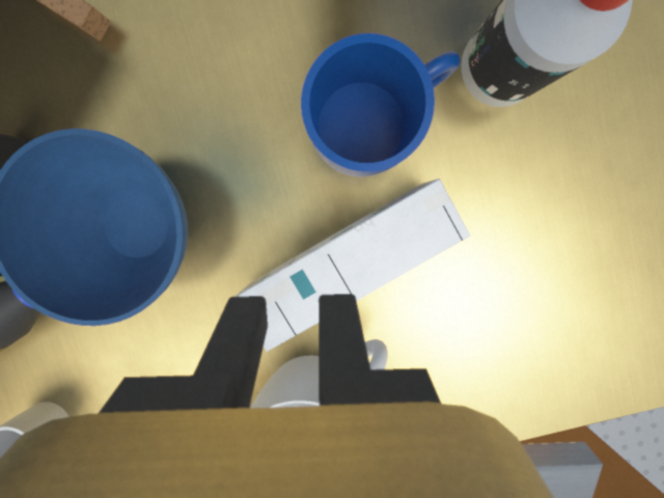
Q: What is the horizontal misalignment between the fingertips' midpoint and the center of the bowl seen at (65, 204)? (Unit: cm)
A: 14
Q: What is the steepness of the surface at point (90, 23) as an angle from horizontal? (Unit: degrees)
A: 90
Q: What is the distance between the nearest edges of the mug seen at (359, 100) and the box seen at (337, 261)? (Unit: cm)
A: 2
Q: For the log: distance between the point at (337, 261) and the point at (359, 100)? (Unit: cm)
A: 12
